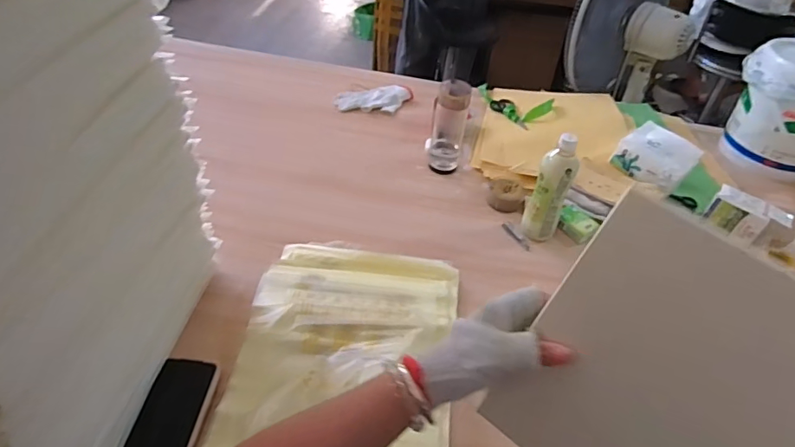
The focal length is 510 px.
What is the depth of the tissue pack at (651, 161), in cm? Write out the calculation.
Endpoints: (622, 138), (687, 174)
Actual size ≈ 16.3 cm
Size in the image = √((687 - 622)² + (174 - 138)²) = 74 px
Depth = focal length × actual size / size in the image = 510 × 16.3 / 74 = 112.3 cm
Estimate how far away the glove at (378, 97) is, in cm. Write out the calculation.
Endpoints: (333, 103), (412, 97)
Actual size ≈ 20.8 cm
Size in the image = √((412 - 333)² + (103 - 97)²) = 79 px
Depth = focal length × actual size / size in the image = 510 × 20.8 / 79 = 134.3 cm
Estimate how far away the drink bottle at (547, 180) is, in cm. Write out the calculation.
Endpoints: (571, 133), (530, 239)
Actual size ≈ 20.7 cm
Size in the image = √((571 - 530)² + (239 - 133)²) = 114 px
Depth = focal length × actual size / size in the image = 510 × 20.7 / 114 = 92.6 cm
